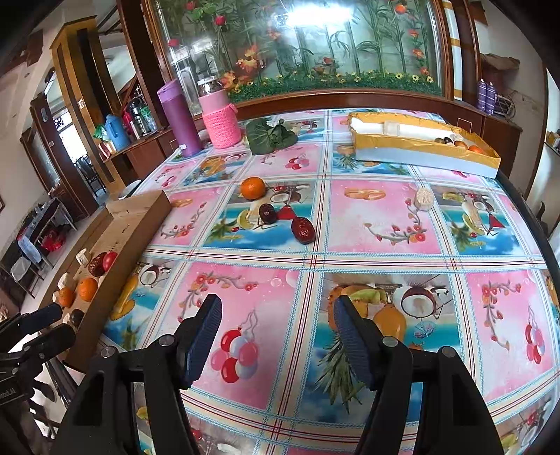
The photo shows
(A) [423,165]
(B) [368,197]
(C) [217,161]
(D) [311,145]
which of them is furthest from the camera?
(C) [217,161]

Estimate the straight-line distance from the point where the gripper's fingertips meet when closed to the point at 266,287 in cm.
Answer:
6.4

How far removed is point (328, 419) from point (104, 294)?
0.263 m

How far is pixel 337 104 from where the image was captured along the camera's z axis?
1.022 m

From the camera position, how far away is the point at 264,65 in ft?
3.278

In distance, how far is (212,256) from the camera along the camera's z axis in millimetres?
233

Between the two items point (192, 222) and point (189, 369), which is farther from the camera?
point (192, 222)

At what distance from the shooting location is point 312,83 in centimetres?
103.1

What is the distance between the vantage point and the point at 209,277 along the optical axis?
0.213m

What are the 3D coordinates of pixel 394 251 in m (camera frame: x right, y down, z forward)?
(0.115, 0.009, 0.187)

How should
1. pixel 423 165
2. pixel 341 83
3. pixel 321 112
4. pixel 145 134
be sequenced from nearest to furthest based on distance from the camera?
pixel 423 165
pixel 321 112
pixel 341 83
pixel 145 134

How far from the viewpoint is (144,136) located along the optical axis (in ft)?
4.467

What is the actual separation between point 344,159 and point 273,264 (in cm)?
22.6

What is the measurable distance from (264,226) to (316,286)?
0.102m

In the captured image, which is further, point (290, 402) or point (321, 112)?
point (321, 112)

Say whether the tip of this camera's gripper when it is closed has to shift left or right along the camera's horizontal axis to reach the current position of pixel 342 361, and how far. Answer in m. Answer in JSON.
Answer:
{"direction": "right", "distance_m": 0.046}

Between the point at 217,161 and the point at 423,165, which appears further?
the point at 217,161

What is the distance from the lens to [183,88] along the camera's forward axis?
115.7 centimetres

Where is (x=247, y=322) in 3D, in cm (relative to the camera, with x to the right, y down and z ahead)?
(-2.4, 6.8, 17.0)

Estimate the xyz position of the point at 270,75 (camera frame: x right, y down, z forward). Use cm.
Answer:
(-4.0, -104.7, 106.3)

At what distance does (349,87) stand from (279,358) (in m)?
1.362

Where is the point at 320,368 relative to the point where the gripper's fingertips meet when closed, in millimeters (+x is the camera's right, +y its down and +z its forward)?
(30, 54, 2)

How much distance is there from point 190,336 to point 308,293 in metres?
0.119

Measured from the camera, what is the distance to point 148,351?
64 mm

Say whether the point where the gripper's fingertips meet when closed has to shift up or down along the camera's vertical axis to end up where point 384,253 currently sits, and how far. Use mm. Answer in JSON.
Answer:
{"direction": "up", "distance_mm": 25}

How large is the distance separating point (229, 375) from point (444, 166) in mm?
400

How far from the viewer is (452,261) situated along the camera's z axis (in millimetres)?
159
